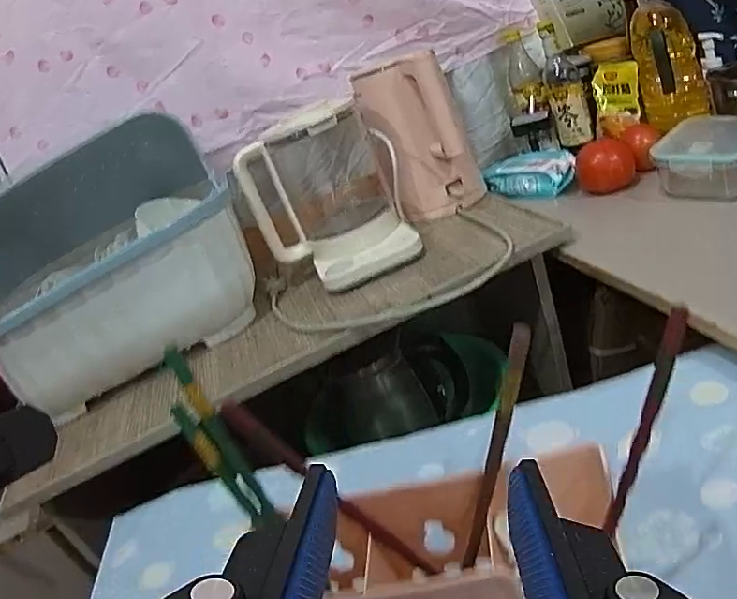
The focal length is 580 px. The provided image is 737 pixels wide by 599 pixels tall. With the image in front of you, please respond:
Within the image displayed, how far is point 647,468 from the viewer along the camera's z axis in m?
0.401

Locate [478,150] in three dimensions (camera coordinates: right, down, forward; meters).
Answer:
(0.200, -0.279, 1.045)

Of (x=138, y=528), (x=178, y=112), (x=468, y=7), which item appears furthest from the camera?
(x=468, y=7)

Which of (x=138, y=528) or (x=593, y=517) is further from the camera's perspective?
(x=138, y=528)

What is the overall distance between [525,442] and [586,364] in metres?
0.496

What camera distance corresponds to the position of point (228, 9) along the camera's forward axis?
84.4cm

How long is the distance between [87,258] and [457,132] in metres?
0.613

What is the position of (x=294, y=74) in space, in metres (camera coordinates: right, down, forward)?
(-0.128, -0.375, 0.917)

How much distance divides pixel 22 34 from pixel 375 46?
1.990ft

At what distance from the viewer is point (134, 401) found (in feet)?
2.327

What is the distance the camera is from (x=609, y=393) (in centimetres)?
50.1

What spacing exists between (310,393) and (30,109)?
2.236 ft

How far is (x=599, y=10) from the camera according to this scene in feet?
3.337

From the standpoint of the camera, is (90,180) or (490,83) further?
(490,83)

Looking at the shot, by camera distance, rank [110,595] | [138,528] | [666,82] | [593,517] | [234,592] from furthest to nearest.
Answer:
[666,82] → [138,528] → [110,595] → [593,517] → [234,592]

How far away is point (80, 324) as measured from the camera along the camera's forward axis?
2.206ft

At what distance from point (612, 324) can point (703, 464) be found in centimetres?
49.8

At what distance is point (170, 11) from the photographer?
2.682ft

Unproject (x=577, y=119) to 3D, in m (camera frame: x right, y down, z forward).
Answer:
(0.366, -0.327, 0.958)

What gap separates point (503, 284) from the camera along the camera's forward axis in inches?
34.06

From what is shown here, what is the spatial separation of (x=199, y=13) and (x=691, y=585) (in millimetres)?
968

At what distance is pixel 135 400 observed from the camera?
709mm

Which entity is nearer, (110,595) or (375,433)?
(110,595)
